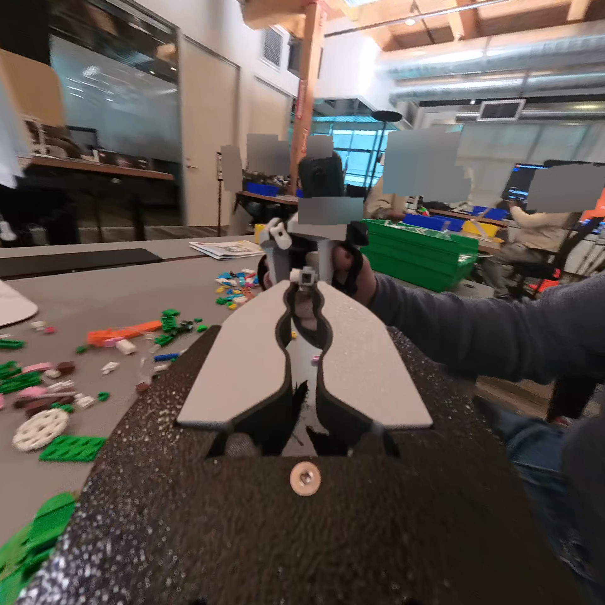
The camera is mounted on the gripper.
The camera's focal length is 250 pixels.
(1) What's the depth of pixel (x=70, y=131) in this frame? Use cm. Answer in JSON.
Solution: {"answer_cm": 205.5}
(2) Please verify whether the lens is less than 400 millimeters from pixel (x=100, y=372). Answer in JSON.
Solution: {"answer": true}
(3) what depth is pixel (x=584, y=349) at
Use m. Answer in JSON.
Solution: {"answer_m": 0.288}
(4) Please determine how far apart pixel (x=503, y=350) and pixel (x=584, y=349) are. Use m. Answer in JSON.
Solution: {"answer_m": 0.078}
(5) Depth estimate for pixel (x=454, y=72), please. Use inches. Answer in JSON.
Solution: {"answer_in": 151.5}
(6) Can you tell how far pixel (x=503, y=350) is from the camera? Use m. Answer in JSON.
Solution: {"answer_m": 0.310}
